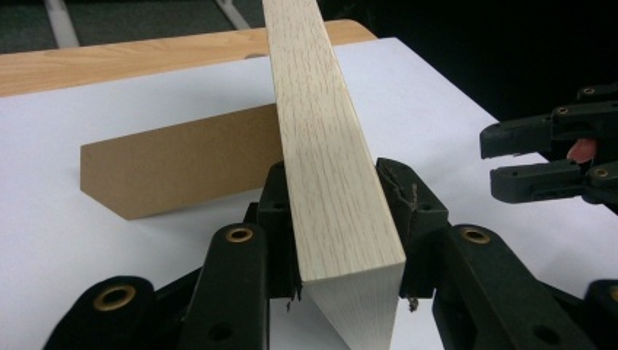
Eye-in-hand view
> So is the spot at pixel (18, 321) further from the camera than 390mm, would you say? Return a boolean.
false
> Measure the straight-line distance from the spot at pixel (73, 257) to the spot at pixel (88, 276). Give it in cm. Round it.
About 2cm, straight-line.
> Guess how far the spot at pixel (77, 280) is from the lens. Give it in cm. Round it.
Somewhere near 21cm.
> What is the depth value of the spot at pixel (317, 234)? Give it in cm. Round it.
That's 7cm.
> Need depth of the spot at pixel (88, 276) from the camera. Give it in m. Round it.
It's roughly 0.21m from the lens.
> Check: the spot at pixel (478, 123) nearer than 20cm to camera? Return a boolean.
false
